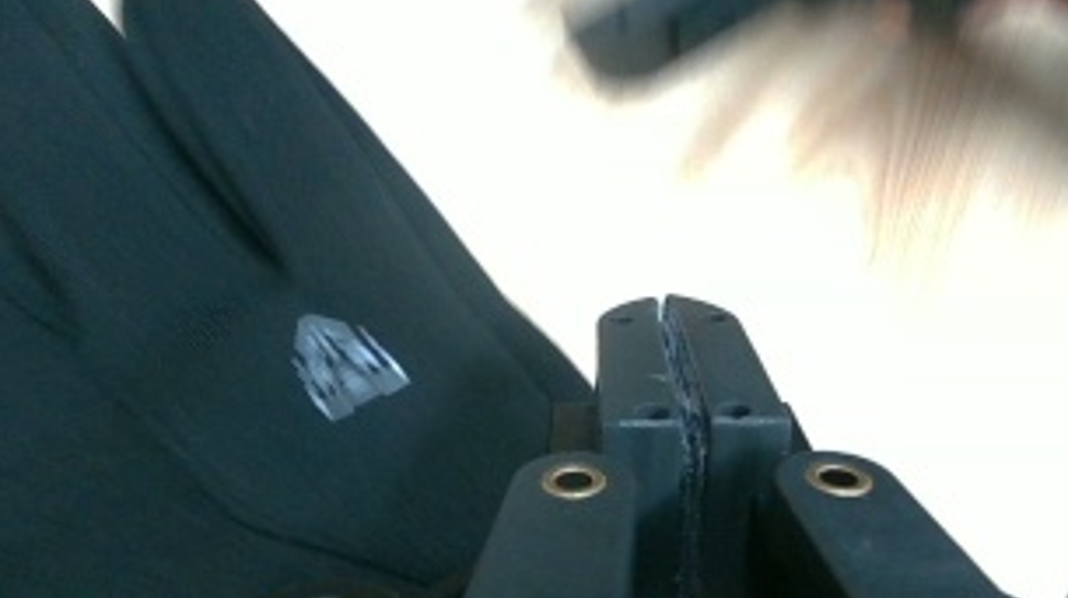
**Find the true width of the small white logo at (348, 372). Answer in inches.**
0.6 inches.

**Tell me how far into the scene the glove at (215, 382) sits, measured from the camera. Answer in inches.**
5.1 inches.

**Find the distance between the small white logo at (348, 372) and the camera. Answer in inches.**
5.4 inches.

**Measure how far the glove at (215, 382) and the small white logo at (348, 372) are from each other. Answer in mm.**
22 millimetres.

